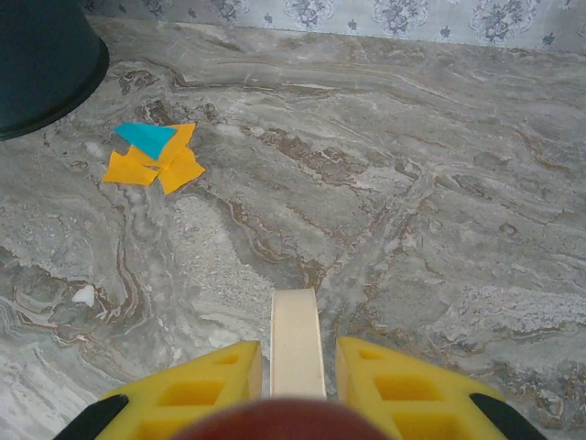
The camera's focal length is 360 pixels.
The point at x=457, y=376 from the paper scraps near x=152, y=153, distance, in millimeters? Leave out the unit.
388
What depth does the camera see the dark bin near x=41, y=63 at, in millimeters? Leave out the unit.
398
Is the paper scraps near x=152, y=153 located more distant from the camera compared to the point at x=401, y=368?
Yes.
How far back from the lens is the point at x=457, y=376, in millimeters? Leave out the unit.
67
How far from the camera would you say the point at x=113, y=379 is, in millimeters? Leave out the unit.
273
